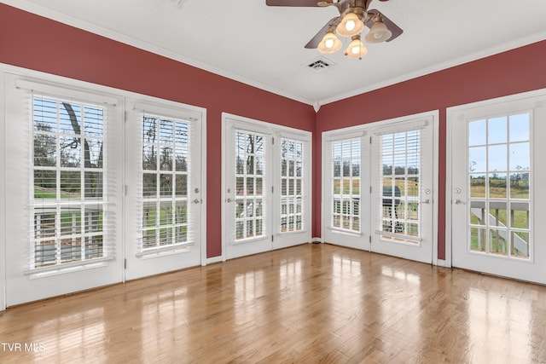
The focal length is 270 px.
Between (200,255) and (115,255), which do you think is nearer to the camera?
(115,255)

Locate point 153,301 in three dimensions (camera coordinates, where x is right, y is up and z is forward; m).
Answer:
(-1.15, -1.14, 2.55)

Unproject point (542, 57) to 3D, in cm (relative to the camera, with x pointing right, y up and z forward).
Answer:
(298, 138, 295)

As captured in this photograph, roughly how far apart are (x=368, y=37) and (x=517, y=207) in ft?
9.10

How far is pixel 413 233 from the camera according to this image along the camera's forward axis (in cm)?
393

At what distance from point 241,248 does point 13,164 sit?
277cm

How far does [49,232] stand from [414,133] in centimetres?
463

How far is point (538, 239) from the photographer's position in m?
2.97

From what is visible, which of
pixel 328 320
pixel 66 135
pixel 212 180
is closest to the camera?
pixel 328 320

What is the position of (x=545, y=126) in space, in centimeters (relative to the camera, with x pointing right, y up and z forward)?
(300, 61, 293)

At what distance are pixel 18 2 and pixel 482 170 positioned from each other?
17.2 ft

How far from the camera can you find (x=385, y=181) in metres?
4.28

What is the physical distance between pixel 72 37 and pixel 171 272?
2794 mm

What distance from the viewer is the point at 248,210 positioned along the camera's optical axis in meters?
4.22

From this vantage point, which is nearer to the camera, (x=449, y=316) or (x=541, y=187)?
(x=449, y=316)

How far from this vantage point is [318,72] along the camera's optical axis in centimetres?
393

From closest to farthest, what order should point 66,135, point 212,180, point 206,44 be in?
point 66,135
point 206,44
point 212,180

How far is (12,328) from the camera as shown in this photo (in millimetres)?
2047

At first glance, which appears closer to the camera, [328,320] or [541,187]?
[328,320]

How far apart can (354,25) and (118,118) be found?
259 cm

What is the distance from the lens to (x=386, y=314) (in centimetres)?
229

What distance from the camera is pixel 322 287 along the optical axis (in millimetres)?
2900

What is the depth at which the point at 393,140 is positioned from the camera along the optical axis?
4.18m
